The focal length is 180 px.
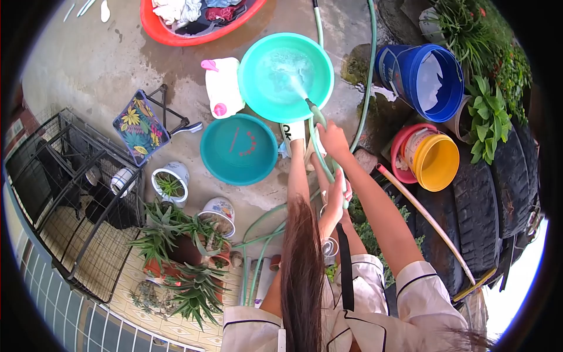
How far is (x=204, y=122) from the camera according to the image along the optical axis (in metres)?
0.831

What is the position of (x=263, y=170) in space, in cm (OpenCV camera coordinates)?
(-6.7, -1.7, 85.6)

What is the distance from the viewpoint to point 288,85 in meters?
0.763

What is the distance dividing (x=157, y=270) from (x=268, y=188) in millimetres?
879

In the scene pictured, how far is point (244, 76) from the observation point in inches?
24.87

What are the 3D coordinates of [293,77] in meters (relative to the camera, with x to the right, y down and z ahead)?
(0.072, -0.447, 0.745)

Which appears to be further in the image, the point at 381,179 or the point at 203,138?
the point at 381,179

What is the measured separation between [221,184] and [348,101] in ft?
2.784

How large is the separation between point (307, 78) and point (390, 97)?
0.838m

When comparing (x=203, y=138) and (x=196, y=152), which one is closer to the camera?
(x=203, y=138)

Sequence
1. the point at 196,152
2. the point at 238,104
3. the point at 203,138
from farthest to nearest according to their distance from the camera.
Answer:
the point at 196,152 > the point at 203,138 > the point at 238,104

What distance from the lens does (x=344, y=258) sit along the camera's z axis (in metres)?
0.440

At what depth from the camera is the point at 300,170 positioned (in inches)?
30.00

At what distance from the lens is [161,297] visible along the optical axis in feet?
2.619

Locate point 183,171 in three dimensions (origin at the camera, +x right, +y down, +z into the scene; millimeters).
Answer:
(-518, -12, 899)

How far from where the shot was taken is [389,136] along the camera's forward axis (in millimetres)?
925

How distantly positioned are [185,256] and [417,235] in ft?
4.900

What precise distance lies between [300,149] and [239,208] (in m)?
0.554

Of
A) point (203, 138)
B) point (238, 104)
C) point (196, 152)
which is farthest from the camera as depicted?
point (196, 152)

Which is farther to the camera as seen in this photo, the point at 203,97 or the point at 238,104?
the point at 203,97

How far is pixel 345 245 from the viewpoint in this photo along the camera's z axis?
1.572 feet

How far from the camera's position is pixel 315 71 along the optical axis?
701mm

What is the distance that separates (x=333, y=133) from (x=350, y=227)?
363mm
